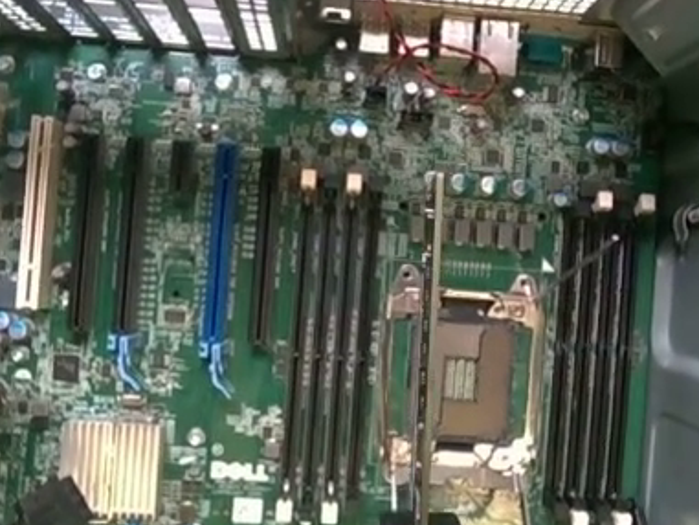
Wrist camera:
From the viewpoint of this photo, the CPU socket at (483, 368) is 34.1 cm away.
Pixel (134, 118) lies at roughly 33.8 cm from the camera.
Pixel (496, 206) is at a depth of 34.4 cm.
Seen from the camera, pixel (169, 263) lies at a depth of 33.7 cm.
Pixel (287, 355) lies at roughly 33.9 cm from the camera.
